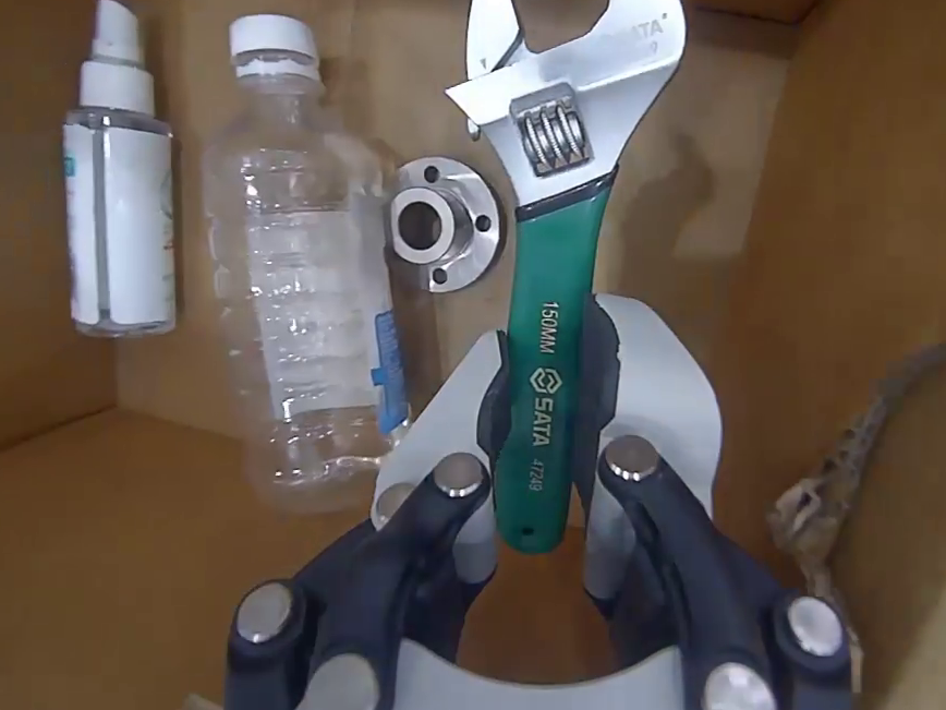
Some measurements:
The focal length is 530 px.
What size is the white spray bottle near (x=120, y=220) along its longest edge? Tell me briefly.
Maybe 14.2 cm.
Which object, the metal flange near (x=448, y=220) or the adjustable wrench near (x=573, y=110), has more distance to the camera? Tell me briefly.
The more distant is the metal flange.
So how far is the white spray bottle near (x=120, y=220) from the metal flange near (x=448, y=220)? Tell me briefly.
I'd say 14.2 cm.
